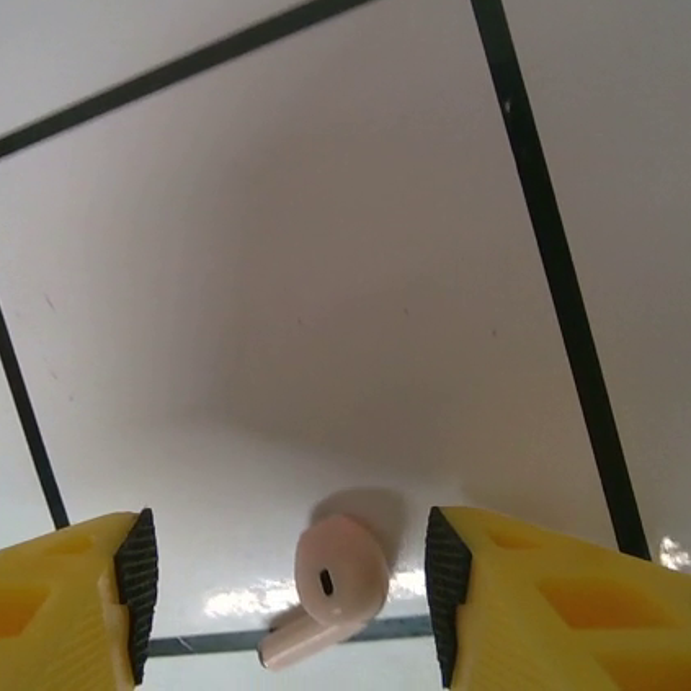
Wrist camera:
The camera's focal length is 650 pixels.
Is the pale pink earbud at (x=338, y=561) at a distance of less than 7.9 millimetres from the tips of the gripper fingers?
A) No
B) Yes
A)
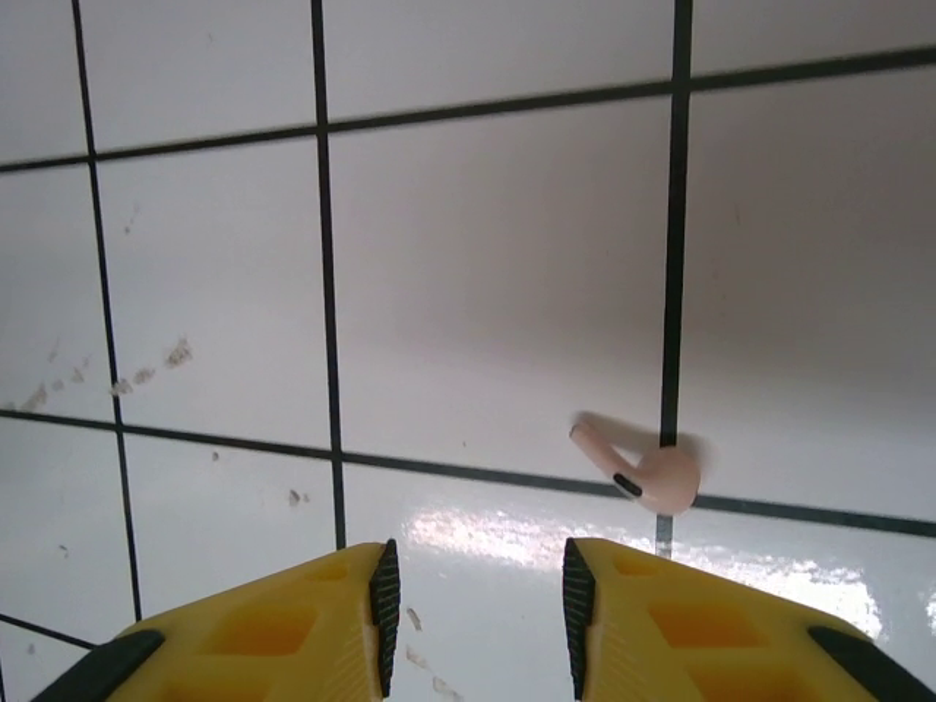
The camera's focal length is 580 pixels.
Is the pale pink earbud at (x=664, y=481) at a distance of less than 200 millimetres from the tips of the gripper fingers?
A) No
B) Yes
B)
